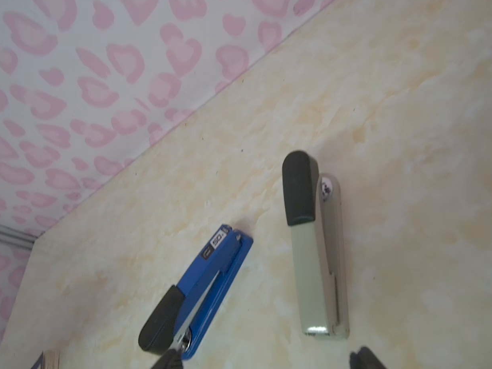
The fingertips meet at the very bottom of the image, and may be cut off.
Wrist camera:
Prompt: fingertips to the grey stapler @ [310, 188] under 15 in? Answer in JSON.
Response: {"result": true}

